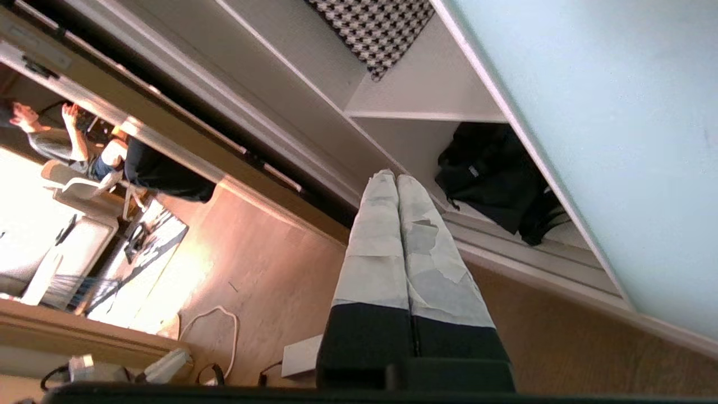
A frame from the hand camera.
nearer the camera, the point at (693, 234) or the point at (101, 29):
the point at (693, 234)
the point at (360, 179) distance from viewpoint:
91 cm
farther from camera (the point at (281, 326) vs the point at (110, 20)):
the point at (281, 326)
point-to-point distance the point at (182, 111)–the point at (110, 20):
21 cm
the point at (182, 111) depth value:
77 cm
measured depth of the point at (447, 145):
100 cm
